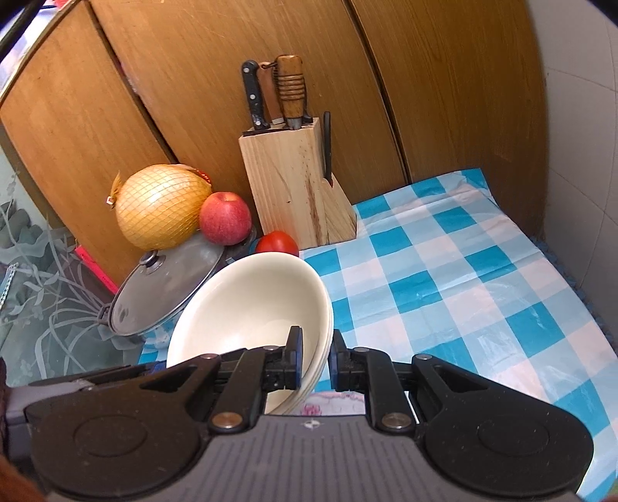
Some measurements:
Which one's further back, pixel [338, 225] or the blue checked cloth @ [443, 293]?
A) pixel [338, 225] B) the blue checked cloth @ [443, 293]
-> A
